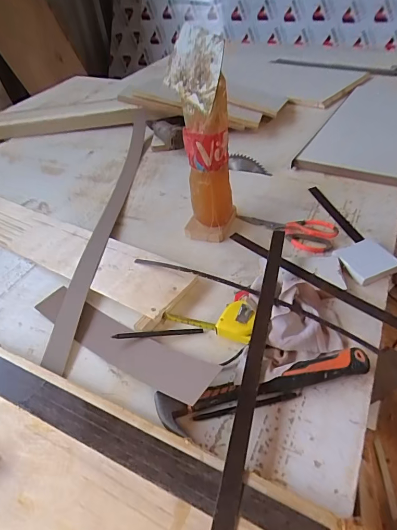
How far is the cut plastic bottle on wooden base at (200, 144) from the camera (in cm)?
65.4
